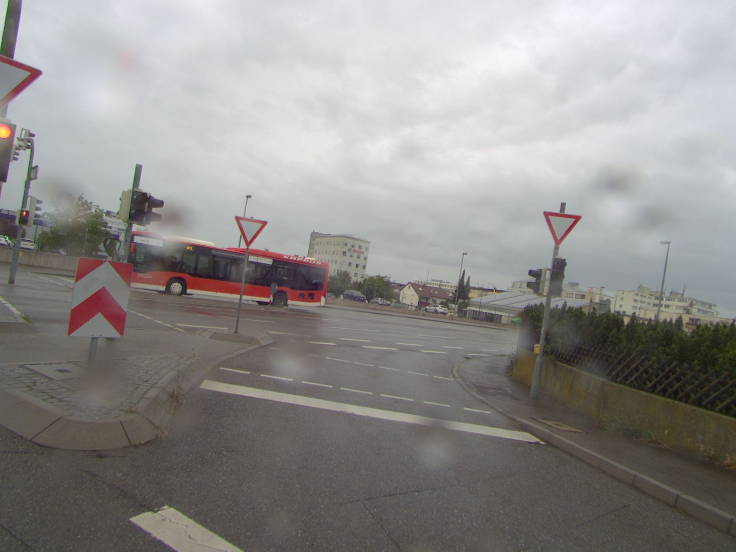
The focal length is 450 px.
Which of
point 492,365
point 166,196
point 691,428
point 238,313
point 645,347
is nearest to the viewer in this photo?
point 166,196

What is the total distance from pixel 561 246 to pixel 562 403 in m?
3.32

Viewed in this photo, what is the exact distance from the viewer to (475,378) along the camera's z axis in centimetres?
1211

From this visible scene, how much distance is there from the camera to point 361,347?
15.1 meters

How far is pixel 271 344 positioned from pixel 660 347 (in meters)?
8.66

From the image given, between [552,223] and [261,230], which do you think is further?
[261,230]

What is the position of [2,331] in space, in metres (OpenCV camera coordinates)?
(-6.19, 0.91, 7.80)

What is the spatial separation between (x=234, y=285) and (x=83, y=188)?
2171 centimetres

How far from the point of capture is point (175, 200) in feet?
15.6

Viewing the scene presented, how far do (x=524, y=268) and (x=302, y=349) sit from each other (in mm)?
5918

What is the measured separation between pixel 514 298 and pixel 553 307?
1.99 metres

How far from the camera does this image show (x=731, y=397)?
627cm

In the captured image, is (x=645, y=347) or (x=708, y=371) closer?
(x=708, y=371)

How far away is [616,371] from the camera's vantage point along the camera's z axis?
311 inches

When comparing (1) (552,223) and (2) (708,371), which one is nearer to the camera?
(2) (708,371)

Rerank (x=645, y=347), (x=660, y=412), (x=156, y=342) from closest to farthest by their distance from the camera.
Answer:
(x=660, y=412) → (x=645, y=347) → (x=156, y=342)

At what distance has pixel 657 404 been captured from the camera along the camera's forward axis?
7022 mm

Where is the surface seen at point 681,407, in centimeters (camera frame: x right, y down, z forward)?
(470, 190, 667)

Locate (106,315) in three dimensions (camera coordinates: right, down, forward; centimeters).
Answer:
(-261, 38, 457)

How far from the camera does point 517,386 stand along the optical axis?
11711mm

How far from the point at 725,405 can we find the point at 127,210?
33.9 feet

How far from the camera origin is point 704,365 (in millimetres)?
6734

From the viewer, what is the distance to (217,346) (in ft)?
32.4
